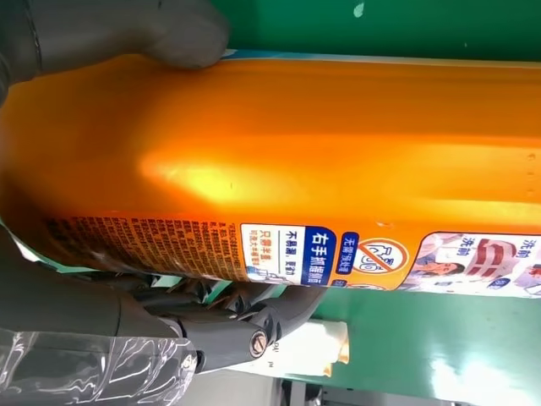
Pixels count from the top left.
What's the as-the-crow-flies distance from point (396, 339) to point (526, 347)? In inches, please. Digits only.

3.6

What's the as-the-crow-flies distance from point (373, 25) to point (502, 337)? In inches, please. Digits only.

10.4

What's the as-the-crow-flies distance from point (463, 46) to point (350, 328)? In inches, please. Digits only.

9.4

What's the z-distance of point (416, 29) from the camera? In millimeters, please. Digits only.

124

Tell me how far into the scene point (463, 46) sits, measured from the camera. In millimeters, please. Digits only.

127

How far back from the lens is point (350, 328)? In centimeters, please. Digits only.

30.8

